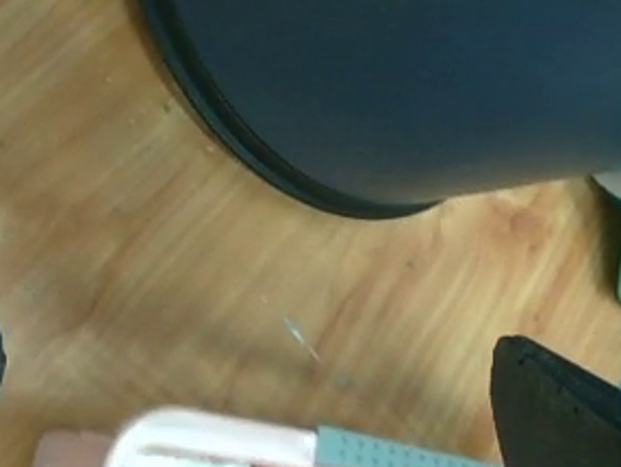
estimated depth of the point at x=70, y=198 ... 29.9 cm
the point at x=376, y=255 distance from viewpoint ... 38.2 cm
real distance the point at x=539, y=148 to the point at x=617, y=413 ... 17.2 cm
